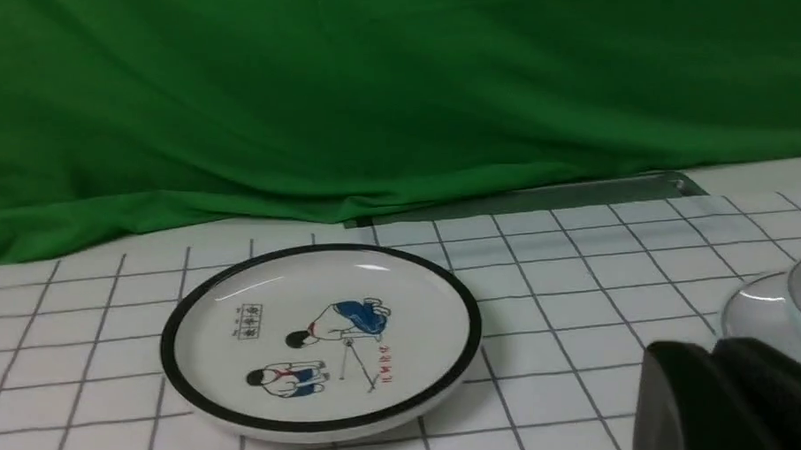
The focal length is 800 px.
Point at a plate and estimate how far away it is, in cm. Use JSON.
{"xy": [318, 343], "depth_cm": 48.4}
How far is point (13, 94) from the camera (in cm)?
59.5
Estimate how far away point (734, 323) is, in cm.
47.1
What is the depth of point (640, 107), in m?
0.69
